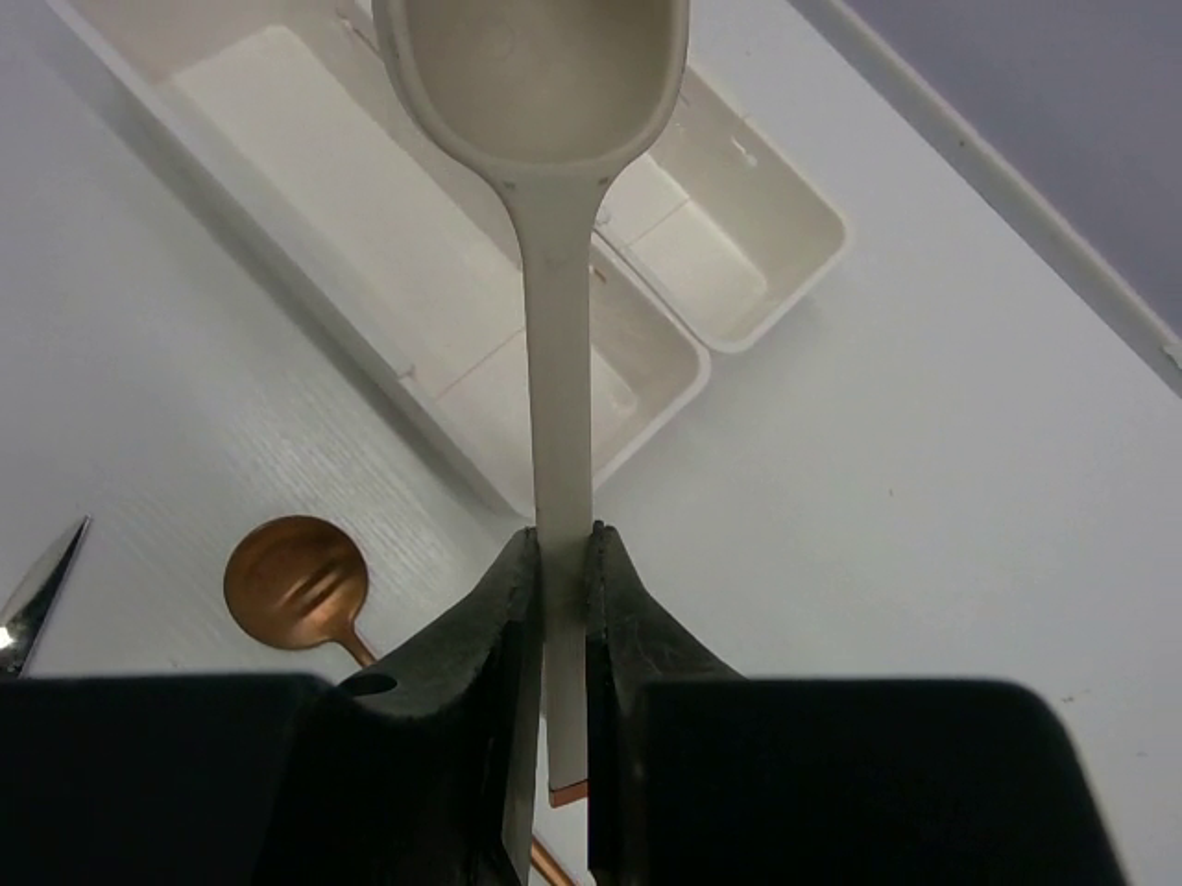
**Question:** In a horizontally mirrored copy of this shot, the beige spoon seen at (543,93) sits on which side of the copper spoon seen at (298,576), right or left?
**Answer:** left

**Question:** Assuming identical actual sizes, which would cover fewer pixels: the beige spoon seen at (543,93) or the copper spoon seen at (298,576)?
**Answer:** the copper spoon

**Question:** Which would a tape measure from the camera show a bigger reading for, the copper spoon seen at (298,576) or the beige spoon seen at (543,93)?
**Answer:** the copper spoon

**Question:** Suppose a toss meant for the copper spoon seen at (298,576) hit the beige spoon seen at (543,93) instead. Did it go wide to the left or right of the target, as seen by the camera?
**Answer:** right

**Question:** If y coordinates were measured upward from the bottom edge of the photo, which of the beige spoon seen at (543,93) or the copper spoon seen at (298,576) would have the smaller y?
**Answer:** the copper spoon

